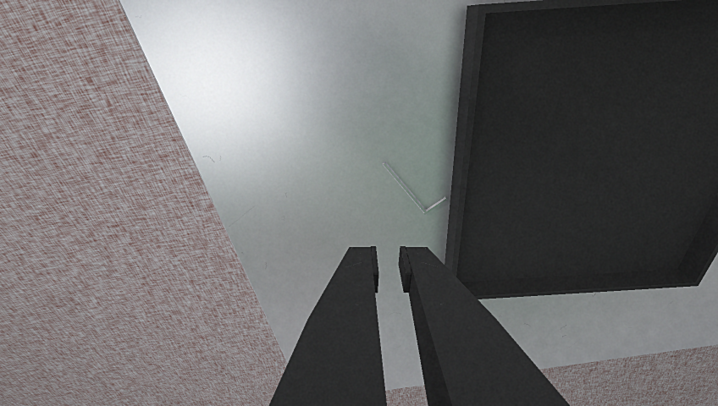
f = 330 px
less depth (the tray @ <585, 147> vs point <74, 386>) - The tray @ <585, 147>.
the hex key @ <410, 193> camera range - 27 cm.
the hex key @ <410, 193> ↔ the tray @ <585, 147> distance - 14 cm.
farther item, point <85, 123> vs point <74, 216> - Point <74, 216>.
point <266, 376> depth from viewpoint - 149 cm.
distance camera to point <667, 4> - 21 cm.
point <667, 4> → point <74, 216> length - 141 cm.
